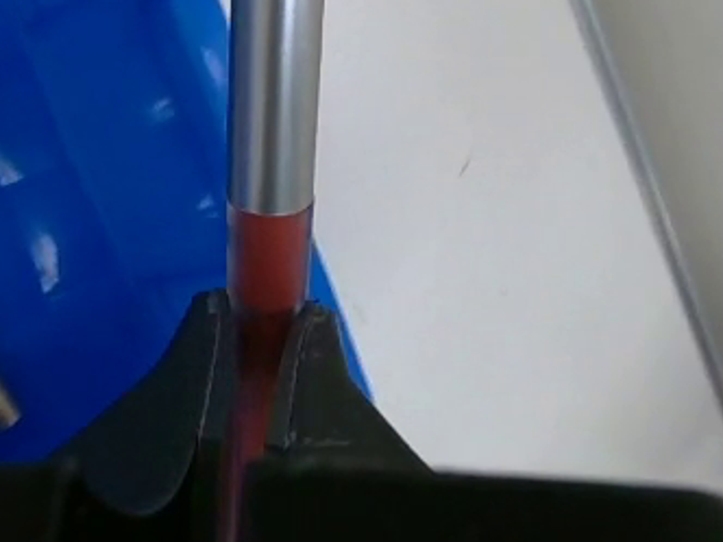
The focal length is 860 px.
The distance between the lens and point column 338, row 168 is 321 mm.
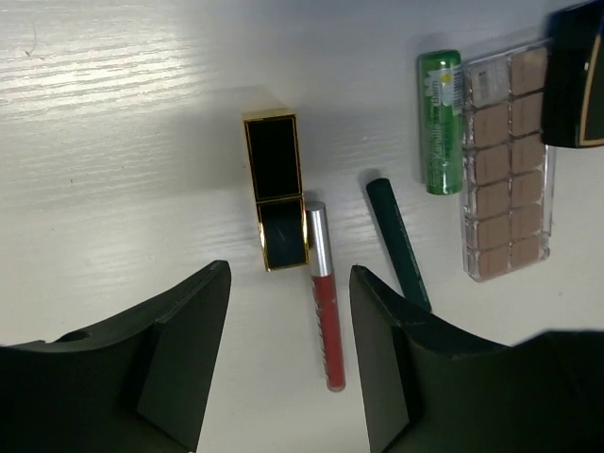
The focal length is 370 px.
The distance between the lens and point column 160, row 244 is 189 mm.
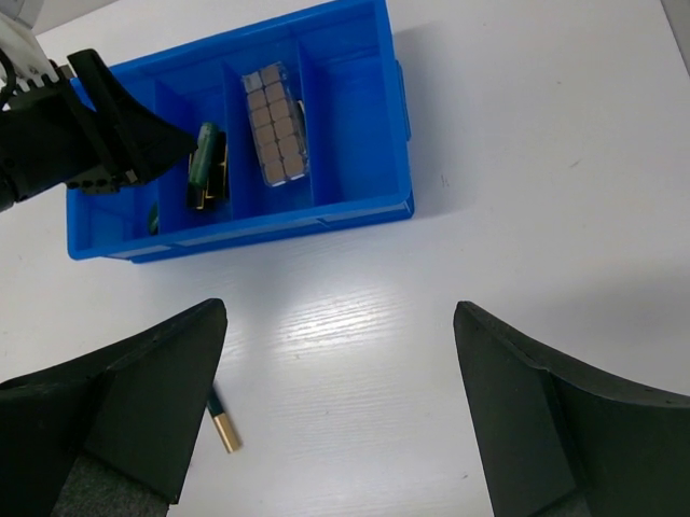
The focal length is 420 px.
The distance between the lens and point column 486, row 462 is 112 mm.
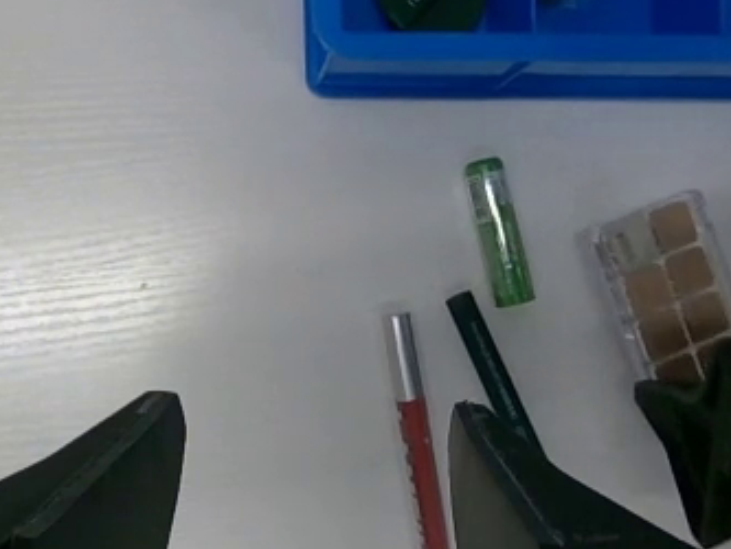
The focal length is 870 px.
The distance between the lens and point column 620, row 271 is 402 mm.
